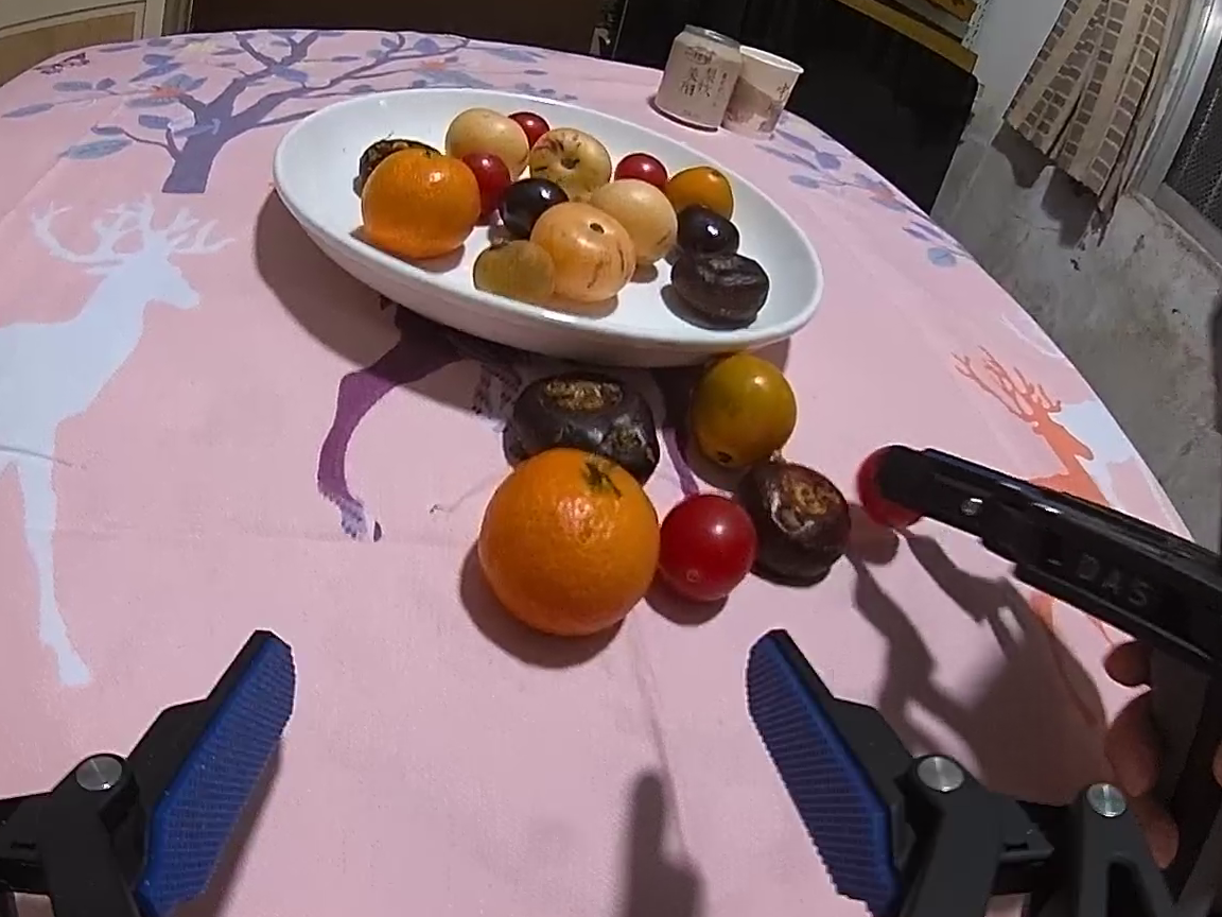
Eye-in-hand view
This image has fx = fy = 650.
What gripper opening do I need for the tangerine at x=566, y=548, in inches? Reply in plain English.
Around 1.7 in, I'd say.
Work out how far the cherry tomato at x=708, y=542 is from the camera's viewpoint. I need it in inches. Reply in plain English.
Its depth is about 6.6 in.
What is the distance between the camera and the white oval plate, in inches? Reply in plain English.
It's about 11.1 in away.
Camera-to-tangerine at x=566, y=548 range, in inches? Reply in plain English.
It's about 5.8 in away.
